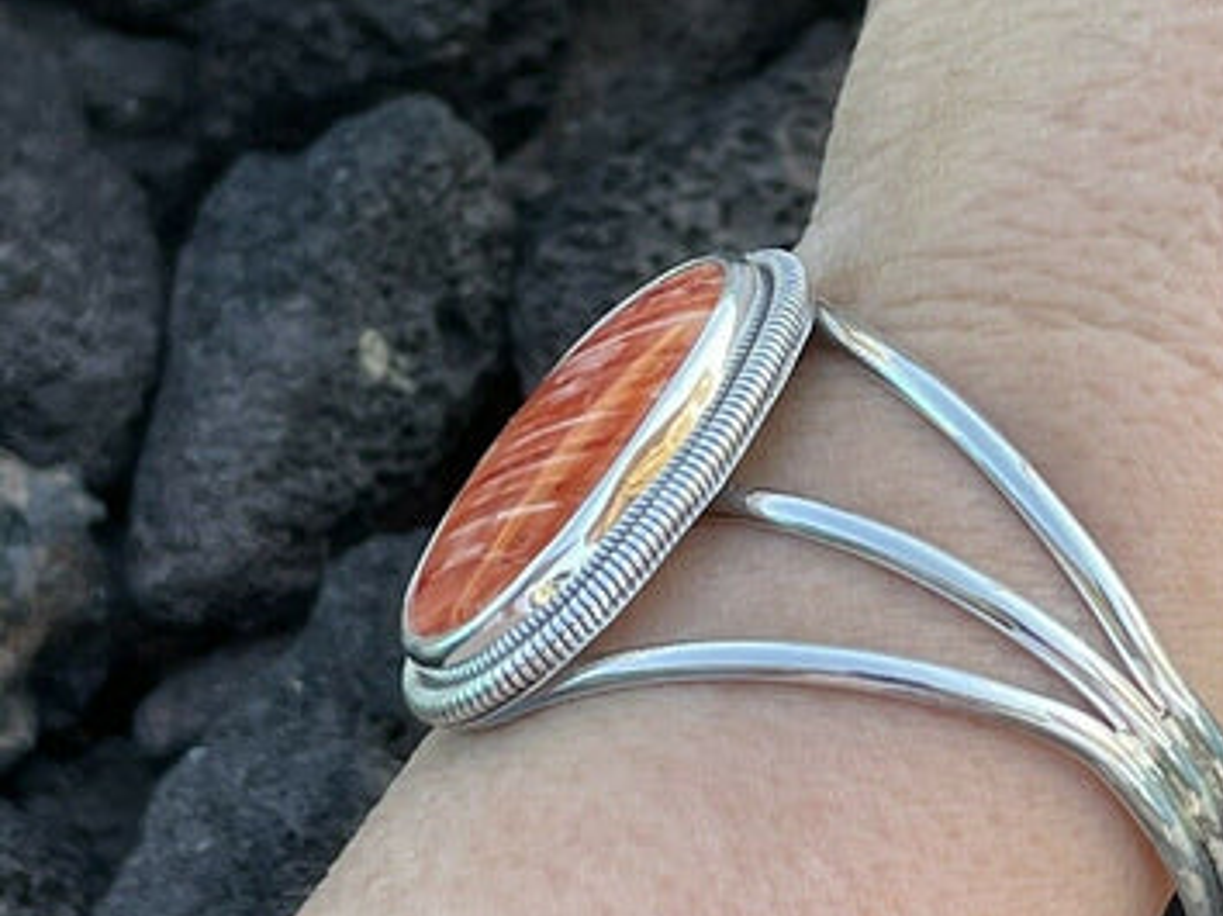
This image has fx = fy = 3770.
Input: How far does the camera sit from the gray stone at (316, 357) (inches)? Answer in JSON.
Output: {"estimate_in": 16.0}
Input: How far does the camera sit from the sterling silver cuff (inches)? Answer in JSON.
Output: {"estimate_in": 11.7}
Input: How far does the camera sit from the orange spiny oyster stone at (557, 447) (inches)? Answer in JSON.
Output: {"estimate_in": 12.0}
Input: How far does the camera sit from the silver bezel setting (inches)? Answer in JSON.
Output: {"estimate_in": 11.6}
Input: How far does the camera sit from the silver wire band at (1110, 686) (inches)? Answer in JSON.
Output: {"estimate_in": 11.5}
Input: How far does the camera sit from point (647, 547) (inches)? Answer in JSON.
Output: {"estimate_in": 11.6}
